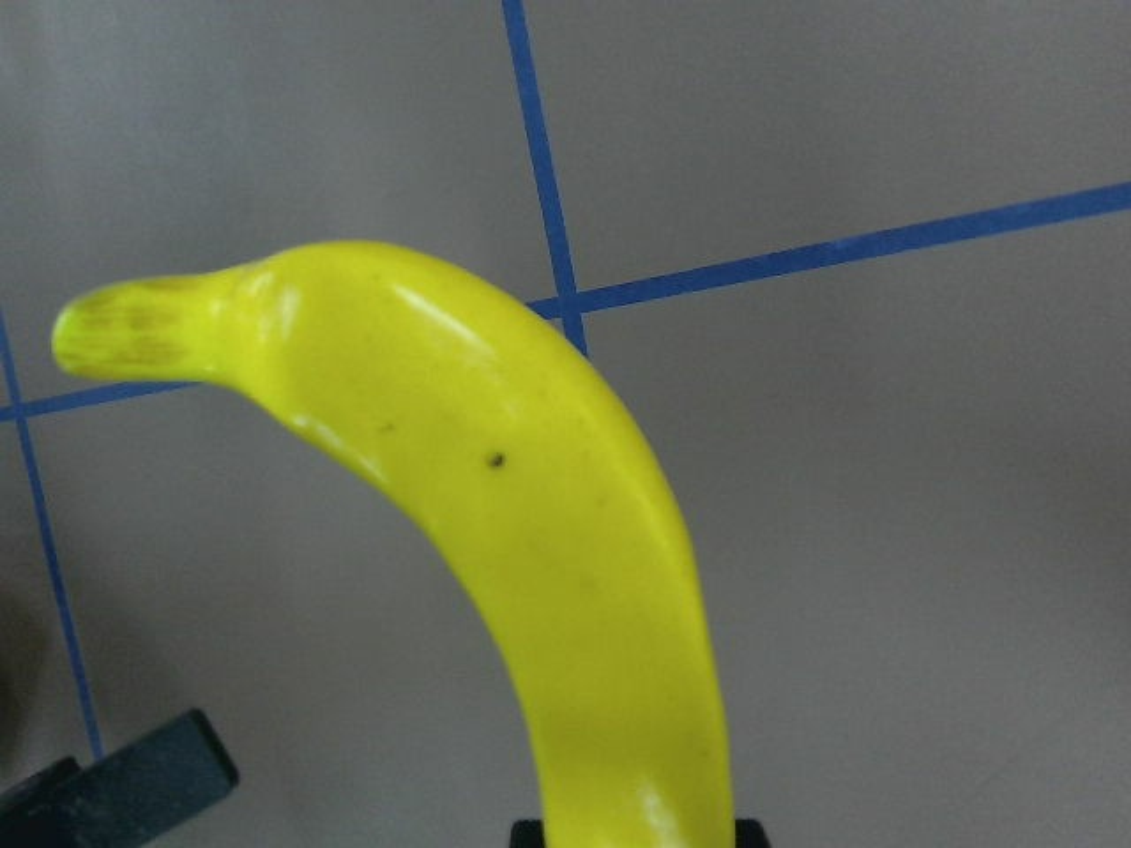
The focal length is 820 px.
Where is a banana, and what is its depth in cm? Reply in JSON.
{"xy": [382, 352], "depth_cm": 10.7}
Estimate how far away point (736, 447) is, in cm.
37.3
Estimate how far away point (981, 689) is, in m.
0.35
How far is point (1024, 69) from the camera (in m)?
0.31
